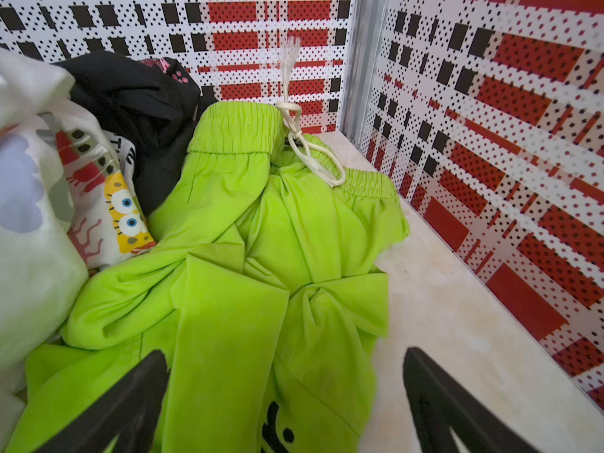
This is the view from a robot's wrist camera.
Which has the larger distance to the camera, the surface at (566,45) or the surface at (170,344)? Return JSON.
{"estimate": "surface at (566,45)"}
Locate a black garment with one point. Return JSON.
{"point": [140, 102]}
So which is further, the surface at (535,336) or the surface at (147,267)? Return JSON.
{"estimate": "surface at (535,336)"}
